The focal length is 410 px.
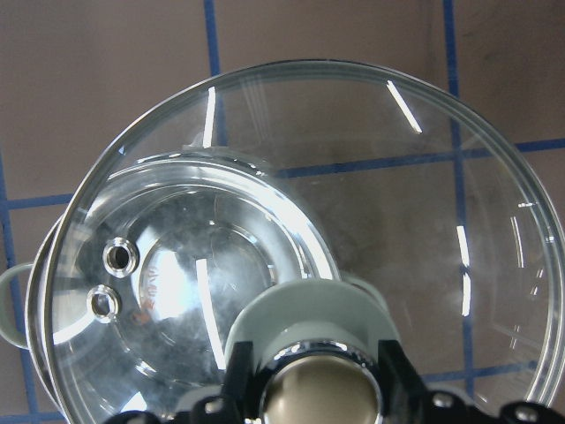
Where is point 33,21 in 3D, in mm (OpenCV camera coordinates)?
(-252, -186, 402)

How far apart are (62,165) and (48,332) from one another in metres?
0.283

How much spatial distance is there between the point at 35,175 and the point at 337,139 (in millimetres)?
309

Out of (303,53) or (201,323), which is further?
(303,53)

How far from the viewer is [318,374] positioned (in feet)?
0.421

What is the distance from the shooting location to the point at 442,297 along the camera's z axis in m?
0.421

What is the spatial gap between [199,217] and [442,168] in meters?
0.230

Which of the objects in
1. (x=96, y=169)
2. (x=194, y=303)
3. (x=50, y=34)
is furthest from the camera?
(x=50, y=34)

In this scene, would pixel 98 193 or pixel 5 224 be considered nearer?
pixel 98 193

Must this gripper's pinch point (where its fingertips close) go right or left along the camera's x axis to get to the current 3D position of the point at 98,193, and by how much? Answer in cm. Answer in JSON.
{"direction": "left", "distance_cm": 9.5}

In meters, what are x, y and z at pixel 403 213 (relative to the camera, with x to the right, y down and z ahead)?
(0.115, 0.004, 0.405)

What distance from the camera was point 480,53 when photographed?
0.401 m

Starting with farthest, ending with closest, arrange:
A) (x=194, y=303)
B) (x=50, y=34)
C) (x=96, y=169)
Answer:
1. (x=50, y=34)
2. (x=194, y=303)
3. (x=96, y=169)

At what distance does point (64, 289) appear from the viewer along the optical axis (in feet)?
0.603

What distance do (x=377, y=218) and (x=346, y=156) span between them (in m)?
0.069

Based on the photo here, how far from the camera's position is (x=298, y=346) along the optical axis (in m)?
0.134

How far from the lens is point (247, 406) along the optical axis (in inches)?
5.08

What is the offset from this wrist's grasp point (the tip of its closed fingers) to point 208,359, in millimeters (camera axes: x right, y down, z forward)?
(-58, 30, 85)

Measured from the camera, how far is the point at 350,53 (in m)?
0.403

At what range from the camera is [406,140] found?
1.256ft

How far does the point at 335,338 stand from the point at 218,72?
0.334 m

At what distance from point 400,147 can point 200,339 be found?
0.257m

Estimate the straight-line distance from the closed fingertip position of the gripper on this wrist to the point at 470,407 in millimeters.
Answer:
63

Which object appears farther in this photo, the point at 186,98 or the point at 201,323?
the point at 201,323

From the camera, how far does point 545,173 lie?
0.411m

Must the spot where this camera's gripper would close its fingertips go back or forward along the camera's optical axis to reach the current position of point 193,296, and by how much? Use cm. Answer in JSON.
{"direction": "forward", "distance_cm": 8.9}

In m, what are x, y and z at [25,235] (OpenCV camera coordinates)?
(-0.271, 0.027, 0.420)
